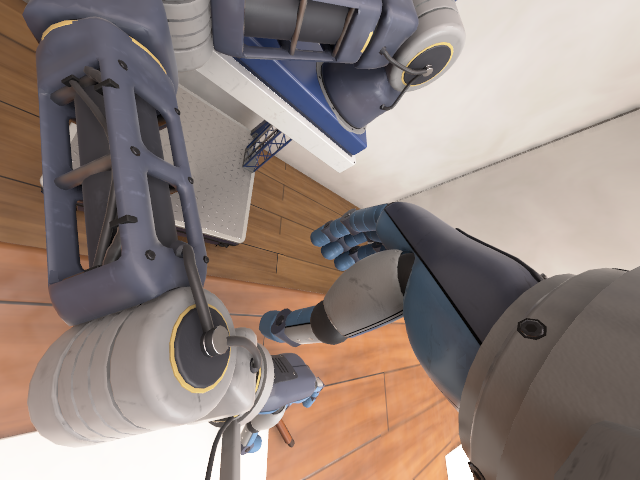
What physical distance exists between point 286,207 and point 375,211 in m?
1.376

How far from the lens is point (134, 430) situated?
0.105 meters

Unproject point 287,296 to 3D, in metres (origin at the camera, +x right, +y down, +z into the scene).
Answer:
(-0.055, 0.096, 0.385)

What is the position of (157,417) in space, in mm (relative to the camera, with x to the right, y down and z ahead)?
(-71, 78, 99)

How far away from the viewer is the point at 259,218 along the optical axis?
1293 mm

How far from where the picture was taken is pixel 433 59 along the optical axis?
0.346 m

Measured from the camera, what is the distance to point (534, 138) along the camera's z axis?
4.396 ft

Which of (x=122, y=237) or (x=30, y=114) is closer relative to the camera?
(x=122, y=237)

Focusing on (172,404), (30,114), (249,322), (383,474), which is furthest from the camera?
(30,114)

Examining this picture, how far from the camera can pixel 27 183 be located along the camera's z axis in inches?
27.66

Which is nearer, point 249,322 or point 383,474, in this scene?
point 249,322

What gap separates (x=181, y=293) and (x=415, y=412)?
69.5 cm

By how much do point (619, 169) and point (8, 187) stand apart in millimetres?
2473

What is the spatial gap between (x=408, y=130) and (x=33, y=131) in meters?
1.575

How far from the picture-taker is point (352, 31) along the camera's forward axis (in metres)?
0.290

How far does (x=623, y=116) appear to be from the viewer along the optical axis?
1167mm

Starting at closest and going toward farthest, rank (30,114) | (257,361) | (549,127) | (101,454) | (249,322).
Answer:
(257,361) < (101,454) < (249,322) < (30,114) < (549,127)

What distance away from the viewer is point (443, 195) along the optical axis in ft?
5.624

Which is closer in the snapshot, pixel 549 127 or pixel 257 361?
pixel 257 361

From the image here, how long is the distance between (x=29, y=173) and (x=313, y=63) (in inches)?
37.70

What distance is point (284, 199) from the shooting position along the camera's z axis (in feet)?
4.826

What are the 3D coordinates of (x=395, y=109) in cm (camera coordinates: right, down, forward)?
(39.3, -67.9, 117.6)

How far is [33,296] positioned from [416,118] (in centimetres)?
146.7
